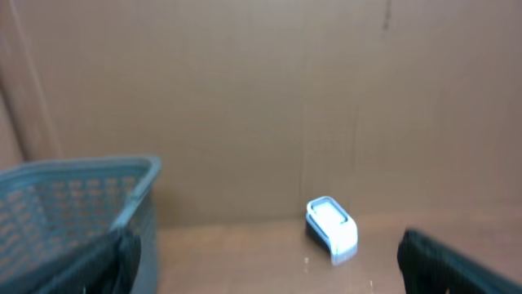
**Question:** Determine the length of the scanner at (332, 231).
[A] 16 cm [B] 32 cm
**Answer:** A

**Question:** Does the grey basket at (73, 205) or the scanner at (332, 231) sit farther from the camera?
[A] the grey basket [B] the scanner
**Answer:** B

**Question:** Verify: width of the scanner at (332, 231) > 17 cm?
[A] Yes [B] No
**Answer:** B

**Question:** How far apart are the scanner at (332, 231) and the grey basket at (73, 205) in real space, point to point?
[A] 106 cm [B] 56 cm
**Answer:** B

